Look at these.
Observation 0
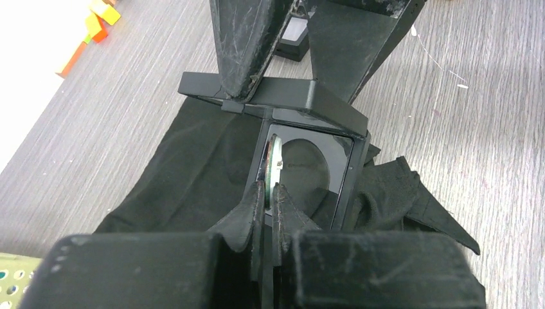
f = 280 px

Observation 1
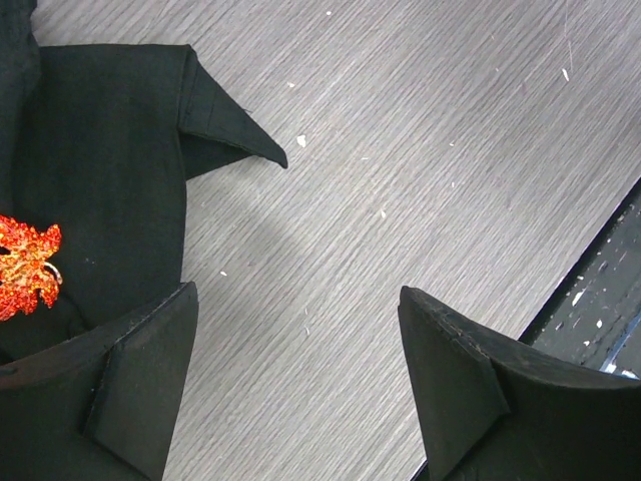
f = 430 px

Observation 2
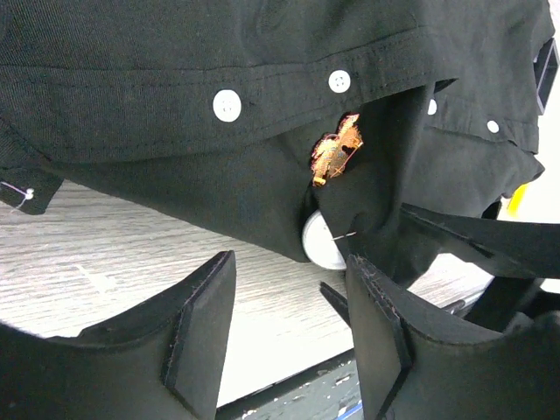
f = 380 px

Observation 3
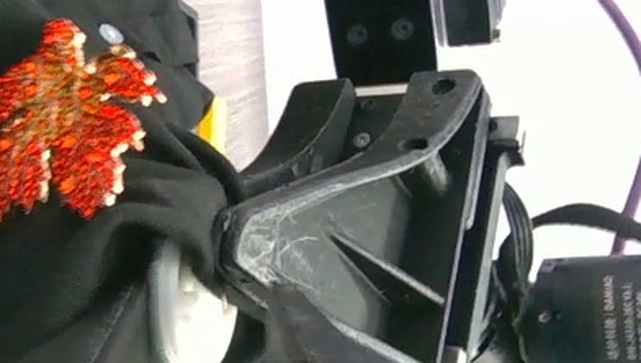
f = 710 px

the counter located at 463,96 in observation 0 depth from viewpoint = 9.9 inches
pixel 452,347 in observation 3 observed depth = 8.0 inches
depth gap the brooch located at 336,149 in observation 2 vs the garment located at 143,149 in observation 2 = 3.2 inches
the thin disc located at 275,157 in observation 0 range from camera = 5.5 inches
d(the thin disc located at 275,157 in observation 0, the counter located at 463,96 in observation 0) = 8.4 inches
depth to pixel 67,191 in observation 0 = 14.8 inches
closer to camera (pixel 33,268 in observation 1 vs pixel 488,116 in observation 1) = pixel 33,268 in observation 1
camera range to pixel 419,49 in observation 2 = 7.4 inches
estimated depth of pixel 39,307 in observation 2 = 6.4 inches
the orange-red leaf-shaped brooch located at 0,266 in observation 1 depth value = 6.8 inches
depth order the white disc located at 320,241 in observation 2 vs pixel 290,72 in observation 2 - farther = the white disc located at 320,241 in observation 2
